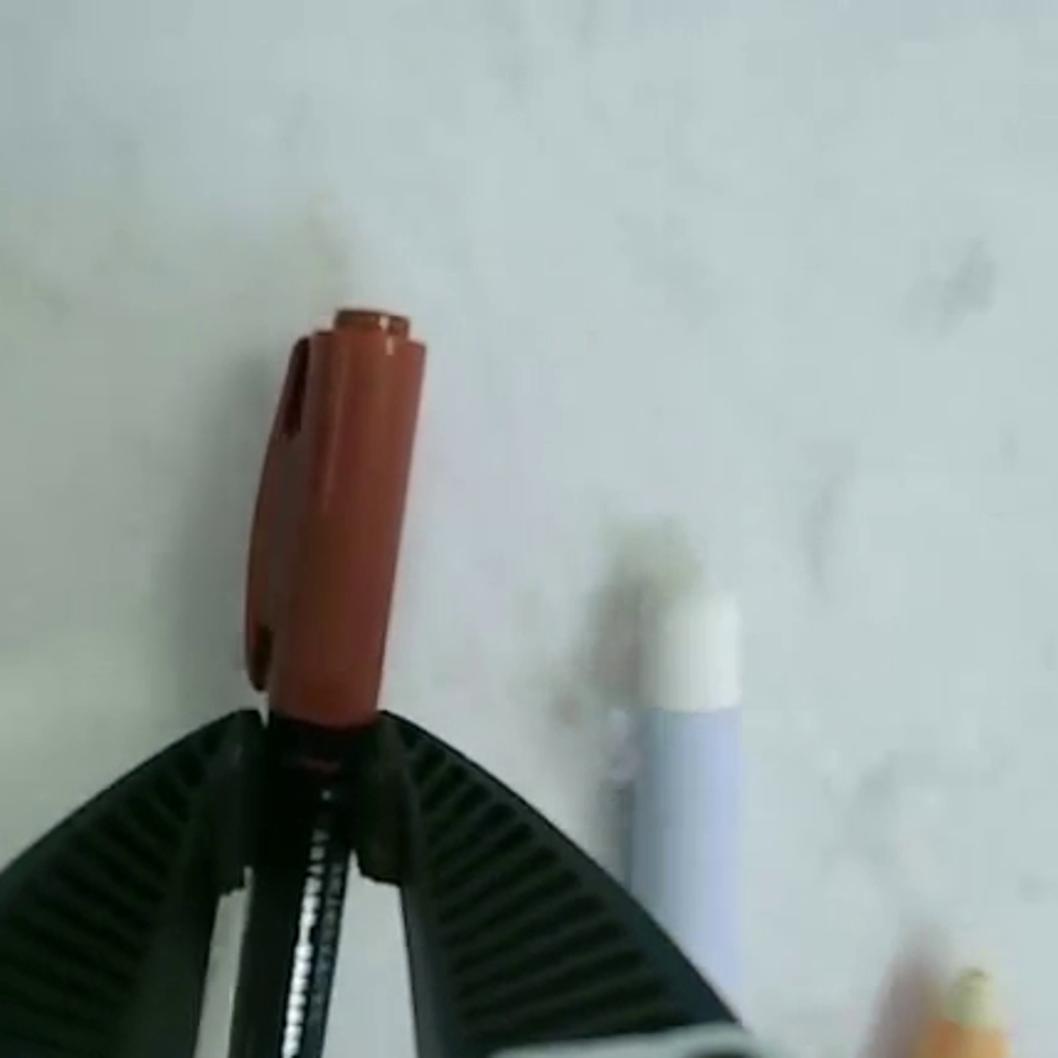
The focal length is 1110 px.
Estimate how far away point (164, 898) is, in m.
0.101
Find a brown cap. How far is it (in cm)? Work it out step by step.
Pixel: (334, 479)
Edge pixels: (300, 719), (356, 311)
Size in pixels = √((356 - 300)² + (719 - 311)²) = 412 px
Real size ≈ 4.6 cm
Distance = focal length × real size / size in pixels = 1110 × 4.6 / 412 = 12.4 cm
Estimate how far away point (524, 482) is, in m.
0.136
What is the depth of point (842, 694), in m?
0.140
